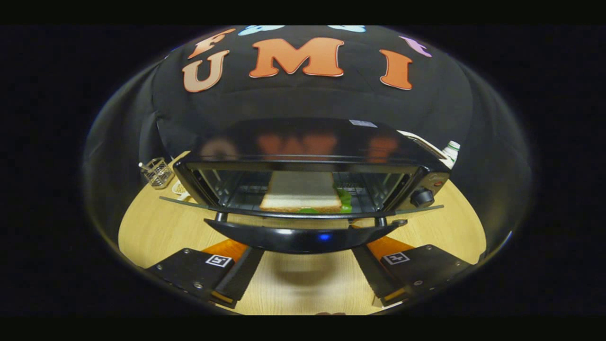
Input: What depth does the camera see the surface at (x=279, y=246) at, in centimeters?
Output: 8.0 cm
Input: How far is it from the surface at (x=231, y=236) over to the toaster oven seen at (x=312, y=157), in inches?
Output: 4.5 in
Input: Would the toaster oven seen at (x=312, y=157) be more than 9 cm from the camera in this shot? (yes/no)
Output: yes
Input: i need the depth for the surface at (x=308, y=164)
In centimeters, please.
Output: 15.2 cm
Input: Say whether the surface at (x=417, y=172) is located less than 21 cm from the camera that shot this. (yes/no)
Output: yes
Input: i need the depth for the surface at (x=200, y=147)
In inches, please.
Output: 7.3 in
